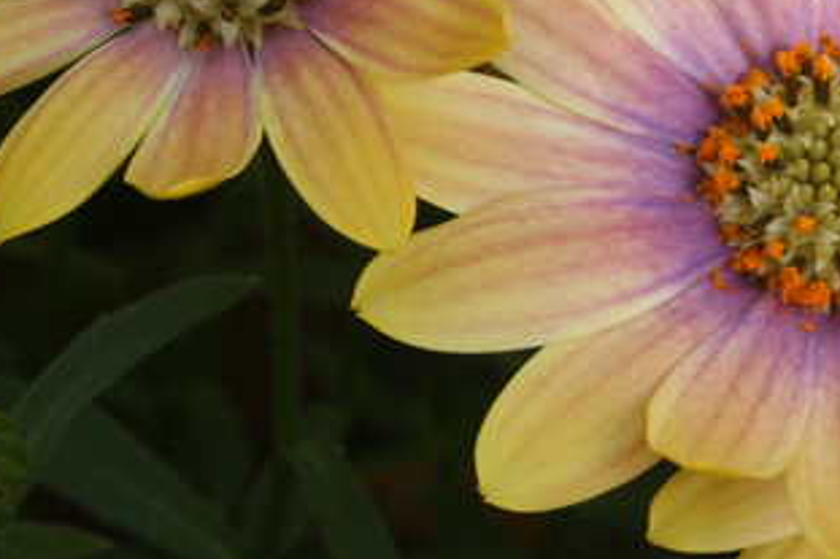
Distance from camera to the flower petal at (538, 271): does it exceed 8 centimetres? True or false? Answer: True.
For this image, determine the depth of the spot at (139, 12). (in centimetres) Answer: Roughly 15.8 centimetres.
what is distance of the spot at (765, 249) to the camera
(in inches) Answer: It's about 6.6 inches away.
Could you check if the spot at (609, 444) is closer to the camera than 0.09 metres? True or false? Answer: False.
